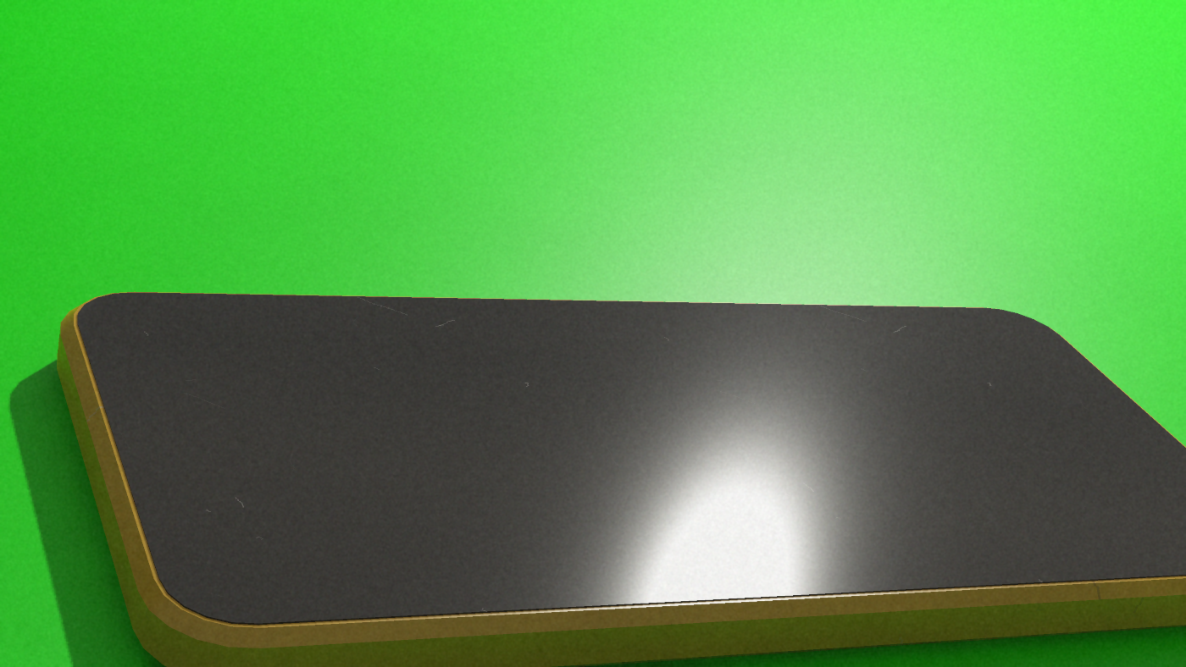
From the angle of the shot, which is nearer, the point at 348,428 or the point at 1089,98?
the point at 348,428

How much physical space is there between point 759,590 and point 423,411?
50 millimetres

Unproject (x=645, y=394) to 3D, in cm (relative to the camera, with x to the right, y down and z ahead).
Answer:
(0.7, 0.8, 27.0)

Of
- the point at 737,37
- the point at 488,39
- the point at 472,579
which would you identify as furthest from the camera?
the point at 737,37

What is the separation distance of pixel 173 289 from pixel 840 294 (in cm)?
11.4

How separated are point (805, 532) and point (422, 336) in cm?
6.0

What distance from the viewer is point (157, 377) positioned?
0.25 metres

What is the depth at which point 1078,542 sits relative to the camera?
0.26 m

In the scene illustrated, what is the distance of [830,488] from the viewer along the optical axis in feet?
0.85

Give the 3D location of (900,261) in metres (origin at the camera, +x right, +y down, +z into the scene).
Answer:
(0.055, -0.013, 0.354)

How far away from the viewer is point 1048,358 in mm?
310

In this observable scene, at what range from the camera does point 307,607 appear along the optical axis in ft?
0.69

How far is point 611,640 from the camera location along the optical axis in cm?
22.4

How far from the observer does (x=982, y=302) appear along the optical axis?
0.35 metres

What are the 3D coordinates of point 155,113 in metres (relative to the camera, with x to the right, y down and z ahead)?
(-0.075, -0.038, 0.341)

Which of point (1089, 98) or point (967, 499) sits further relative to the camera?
point (1089, 98)

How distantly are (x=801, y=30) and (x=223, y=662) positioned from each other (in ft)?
0.97

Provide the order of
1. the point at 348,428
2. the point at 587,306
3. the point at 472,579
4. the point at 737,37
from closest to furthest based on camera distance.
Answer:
the point at 472,579
the point at 348,428
the point at 587,306
the point at 737,37

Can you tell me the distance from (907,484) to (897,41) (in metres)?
0.23

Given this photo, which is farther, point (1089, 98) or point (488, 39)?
point (1089, 98)

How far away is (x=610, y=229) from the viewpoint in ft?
1.11

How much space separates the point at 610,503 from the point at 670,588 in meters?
0.02

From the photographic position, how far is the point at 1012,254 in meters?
0.37
